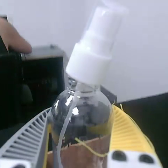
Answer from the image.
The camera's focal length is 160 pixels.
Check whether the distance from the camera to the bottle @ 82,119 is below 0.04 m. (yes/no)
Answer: no
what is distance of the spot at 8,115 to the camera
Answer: 0.646 m
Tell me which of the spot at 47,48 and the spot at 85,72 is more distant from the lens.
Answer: the spot at 47,48
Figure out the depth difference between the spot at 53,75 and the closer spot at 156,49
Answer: 0.818 m
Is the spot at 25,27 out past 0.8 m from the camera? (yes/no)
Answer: yes
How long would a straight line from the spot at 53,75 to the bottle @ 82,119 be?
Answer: 1.660 m
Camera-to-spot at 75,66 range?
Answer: 0.092 m
